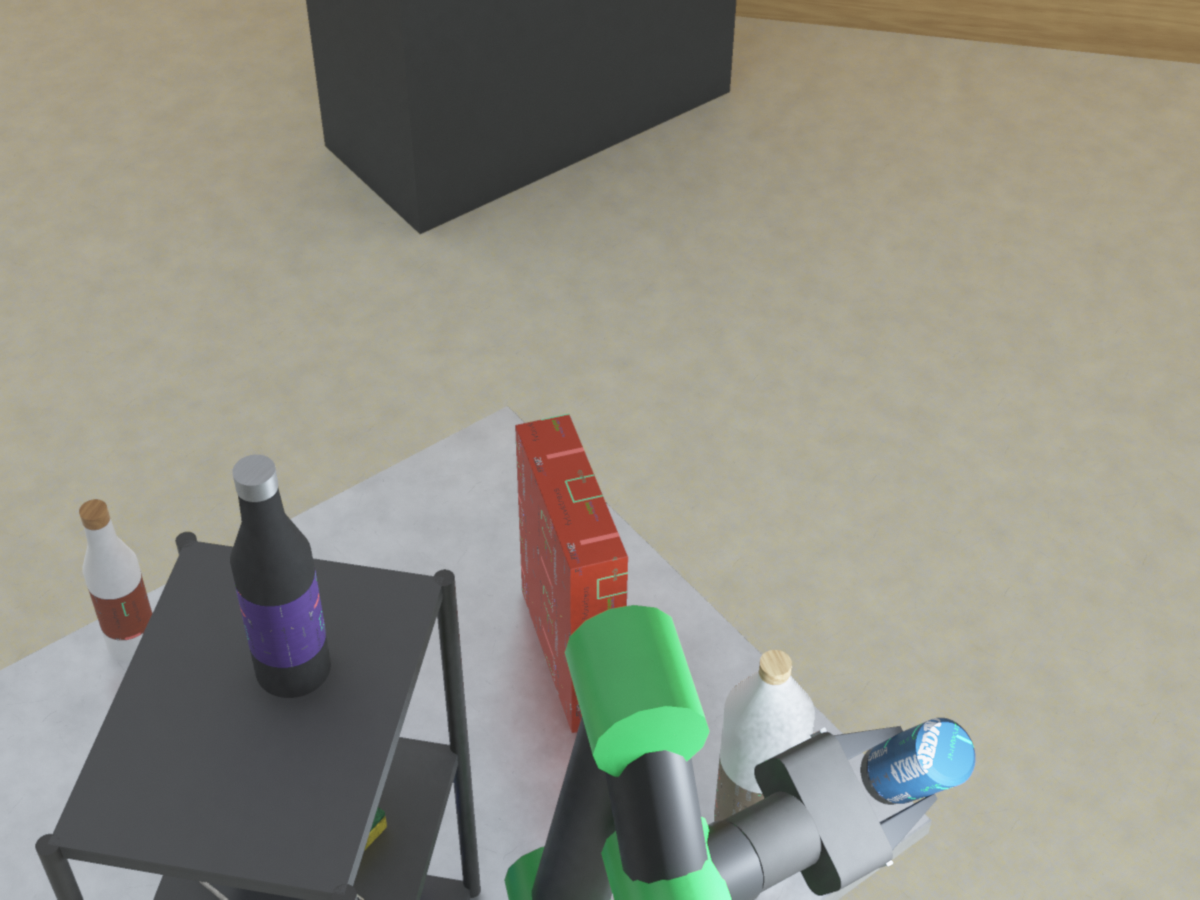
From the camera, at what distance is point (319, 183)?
3818mm

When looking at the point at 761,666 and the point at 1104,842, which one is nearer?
the point at 761,666

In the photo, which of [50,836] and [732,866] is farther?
[732,866]

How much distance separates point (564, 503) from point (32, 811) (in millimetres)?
669

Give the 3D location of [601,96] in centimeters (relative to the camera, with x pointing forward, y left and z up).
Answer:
(379.0, -0.3, 75.6)

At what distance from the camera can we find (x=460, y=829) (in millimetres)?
1749

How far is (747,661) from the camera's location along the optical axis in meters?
2.055

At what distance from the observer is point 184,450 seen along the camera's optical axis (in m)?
3.270

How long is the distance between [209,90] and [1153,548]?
7.582ft

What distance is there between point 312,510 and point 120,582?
12.50 inches

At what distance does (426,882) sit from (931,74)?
9.175ft

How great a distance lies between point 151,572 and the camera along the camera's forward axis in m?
3.069

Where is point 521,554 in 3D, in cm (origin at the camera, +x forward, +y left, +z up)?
(206.5, 9.1, -12.2)

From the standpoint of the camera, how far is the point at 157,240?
3683 millimetres

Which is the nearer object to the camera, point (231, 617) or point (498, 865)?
point (231, 617)

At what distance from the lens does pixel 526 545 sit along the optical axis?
6.610 ft

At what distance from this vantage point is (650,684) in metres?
1.388
